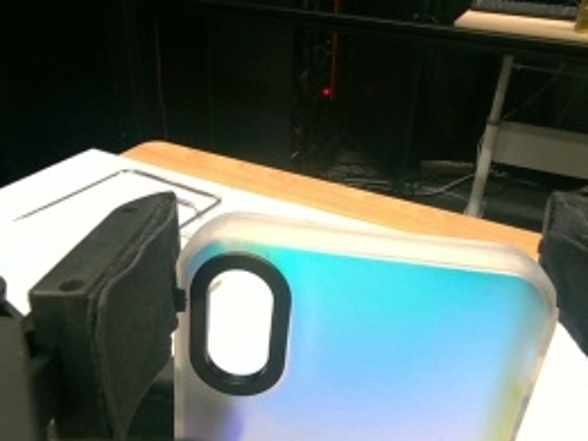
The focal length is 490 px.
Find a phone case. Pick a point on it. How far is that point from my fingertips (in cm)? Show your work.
Where the fingertips would meet: pixel (354, 218), depth ≈ 11.2 cm
Phone case: pixel (408, 320), depth ≈ 8.5 cm
Forward = object depth - fingertip depth = 8.5 - 11.2 = -2.7 cm
Right of the fingertips ≈ 0.7 cm
Down from the fingertips ≈ 1.6 cm
Straight-line distance = sqrt(forward^2 + right^2 + down^2) = sqrt((-2.7)^2 + 0.7^2 + 1.6^2) = 3.2 cm
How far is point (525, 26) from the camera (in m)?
1.16
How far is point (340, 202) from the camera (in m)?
0.55
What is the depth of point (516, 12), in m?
1.33
